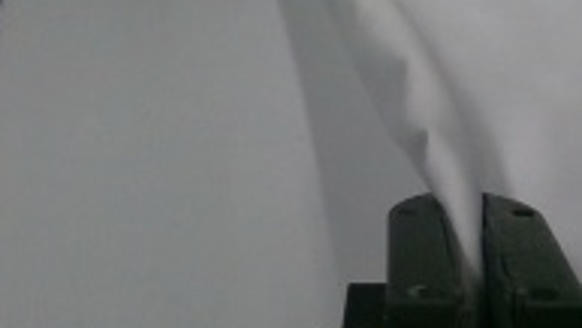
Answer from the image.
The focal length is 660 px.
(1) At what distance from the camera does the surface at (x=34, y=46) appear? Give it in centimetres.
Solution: Around 21.0 centimetres
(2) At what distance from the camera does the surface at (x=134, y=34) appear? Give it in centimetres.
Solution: Around 20.5 centimetres
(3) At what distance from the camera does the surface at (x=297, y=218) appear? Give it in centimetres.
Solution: Around 16.0 centimetres
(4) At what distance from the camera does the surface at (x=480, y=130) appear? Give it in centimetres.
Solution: Around 15.9 centimetres
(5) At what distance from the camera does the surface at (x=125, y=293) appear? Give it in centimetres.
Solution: Around 15.8 centimetres
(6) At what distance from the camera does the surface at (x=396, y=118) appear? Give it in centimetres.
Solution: Around 16.6 centimetres
